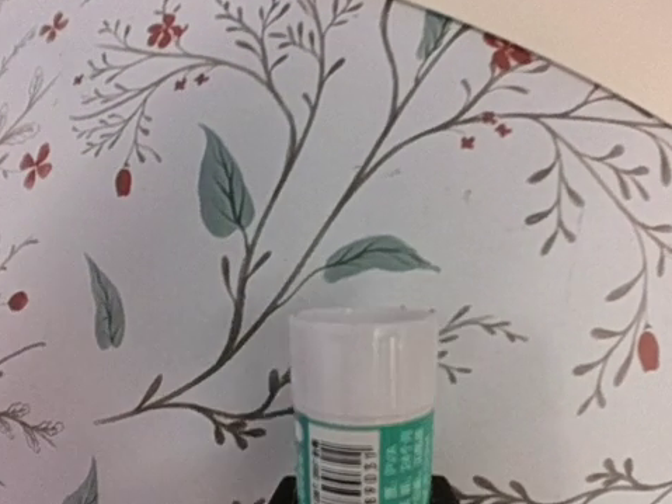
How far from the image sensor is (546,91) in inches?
4.63

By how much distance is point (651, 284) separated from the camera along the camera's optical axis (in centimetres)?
10.6

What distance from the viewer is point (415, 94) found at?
0.121m

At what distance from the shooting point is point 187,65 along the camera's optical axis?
129 mm

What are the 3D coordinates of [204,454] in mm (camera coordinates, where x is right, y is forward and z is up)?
(-34, 110, -50)

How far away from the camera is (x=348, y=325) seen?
0.066 metres

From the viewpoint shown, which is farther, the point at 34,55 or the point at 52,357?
the point at 34,55

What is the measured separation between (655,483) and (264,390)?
10.6 cm

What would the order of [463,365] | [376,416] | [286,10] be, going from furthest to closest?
[286,10], [463,365], [376,416]

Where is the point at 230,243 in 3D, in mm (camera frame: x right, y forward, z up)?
(-26, 119, 2)

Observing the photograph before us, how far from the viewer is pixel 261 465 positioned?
0.355ft

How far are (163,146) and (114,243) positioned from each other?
0.030 m

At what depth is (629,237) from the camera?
109 millimetres

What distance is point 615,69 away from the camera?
11.6 cm

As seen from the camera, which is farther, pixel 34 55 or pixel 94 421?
pixel 34 55

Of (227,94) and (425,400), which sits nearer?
(425,400)

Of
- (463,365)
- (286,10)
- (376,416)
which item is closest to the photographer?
(376,416)

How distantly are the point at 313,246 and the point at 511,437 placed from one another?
67mm

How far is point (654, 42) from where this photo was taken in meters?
0.117

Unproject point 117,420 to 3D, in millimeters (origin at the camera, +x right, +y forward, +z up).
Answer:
(-59, 114, -45)

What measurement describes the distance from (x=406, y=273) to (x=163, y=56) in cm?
9.6

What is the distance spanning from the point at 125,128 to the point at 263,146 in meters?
0.044
